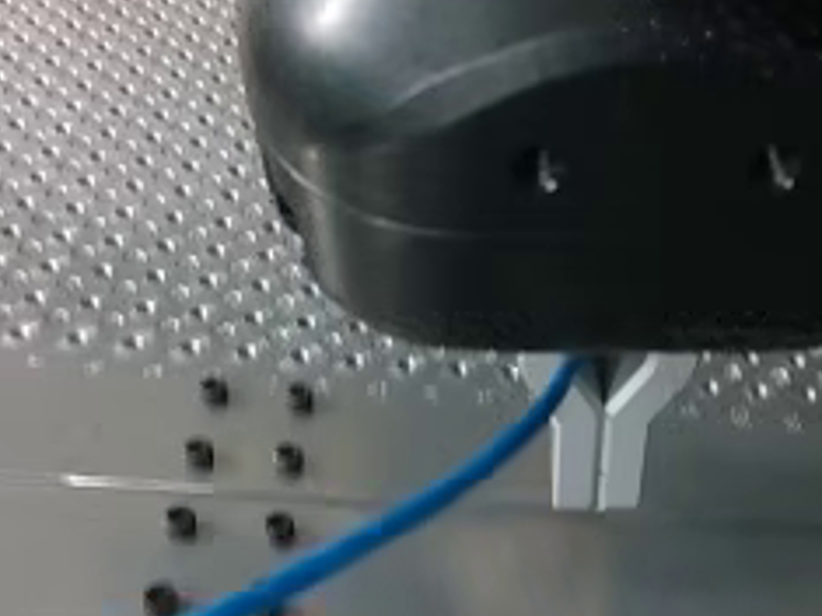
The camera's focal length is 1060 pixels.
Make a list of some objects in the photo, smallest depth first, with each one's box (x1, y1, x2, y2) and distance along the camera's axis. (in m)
1. black screw: [164, 504, 199, 542]; 0.331 m
2. black screw: [266, 511, 297, 550]; 0.338 m
3. black screw: [185, 438, 217, 472]; 0.352 m
4. black screw: [273, 441, 304, 480]; 0.356 m
5. black screw: [199, 374, 231, 410]; 0.374 m

